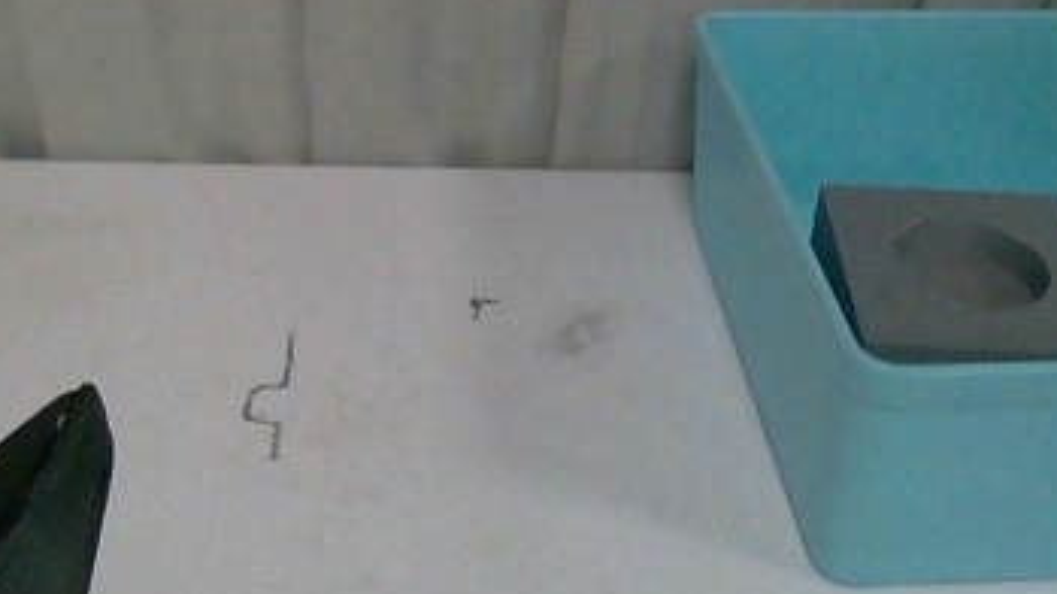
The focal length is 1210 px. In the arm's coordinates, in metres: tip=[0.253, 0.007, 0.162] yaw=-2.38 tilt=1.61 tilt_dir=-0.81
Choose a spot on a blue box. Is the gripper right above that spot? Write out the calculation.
Blue box: at (931, 471)
Where the gripper would land: below the image
Error right in the image ≈ 0.135 m
Error up in the image ≈ 0.191 m
Image right, in the arm's axes = (cos(yaw), sin(yaw)) = (cos(-2.38), sin(-2.38)) = (-0.724, -0.690)
Image up, in the arm's axes = (-sin(yaw), cos(yaw)) = (0.690, -0.724)
Move = error right × image right + error up × image up = 0.135 × (-0.724, -0.690) + 0.191 × (0.690, -0.724) = (0.034, -0.231) m
New position = tip + move = (0.253, 0.007) + (0.034, -0.231) = (0.287, -0.224) m
Length of the move = √(0.034² + (-0.231)²) = 0.233 m
Lined up (within 0.02 m)? 0.233 ≥ 0.02, so no
